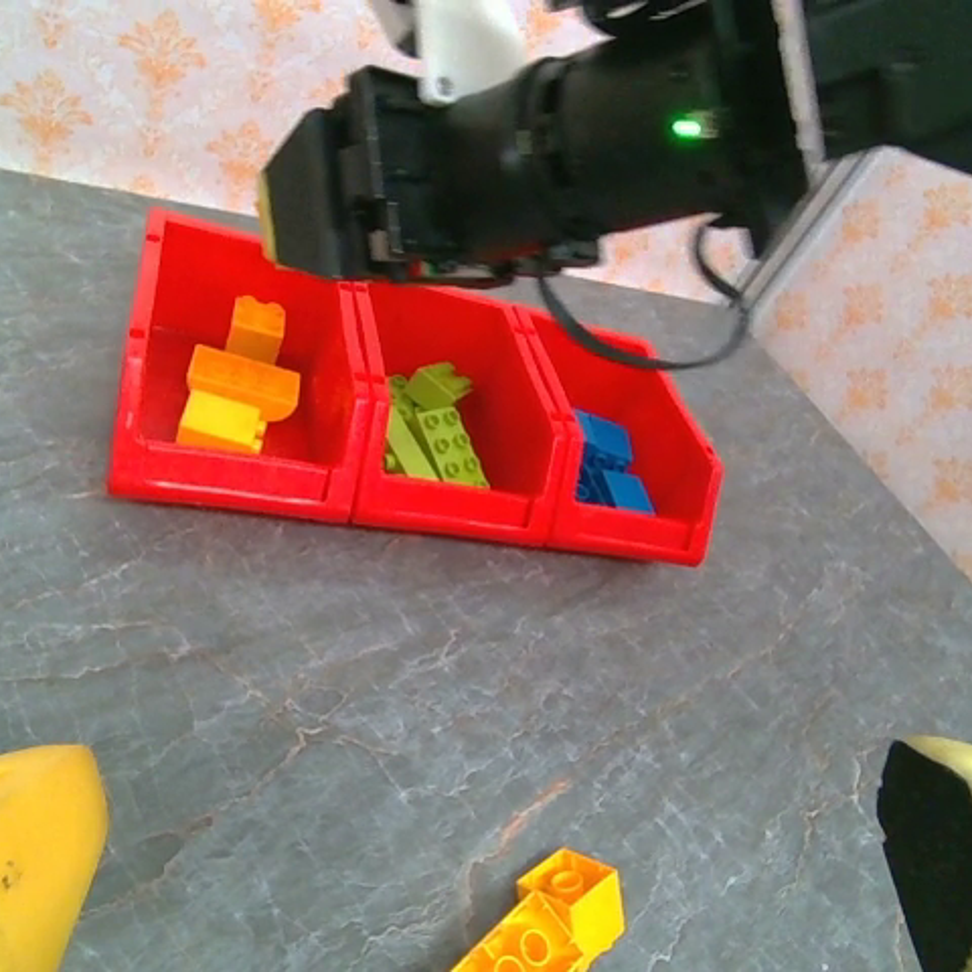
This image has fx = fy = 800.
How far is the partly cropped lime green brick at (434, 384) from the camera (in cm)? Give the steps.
Actual span ≈ 3.3 cm
Endpoints: (419, 368), (454, 404)
Span in pixels = √((454 - 419)² + (404 - 368)²) = 50 px
Depth = focal length · actual span / span in pixels = 800 · 3.3 / 50 = 52.8 cm
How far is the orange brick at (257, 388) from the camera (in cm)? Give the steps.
Actual span ≈ 6.3 cm
Endpoints: (191, 366), (296, 401)
Span in pixels = √((296 - 191)² + (401 - 366)²) = 111 px
Depth = focal length · actual span / span in pixels = 800 · 6.3 / 111 = 45.4 cm
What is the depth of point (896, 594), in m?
0.660
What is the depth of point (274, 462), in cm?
40.3
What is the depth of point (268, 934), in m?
0.297
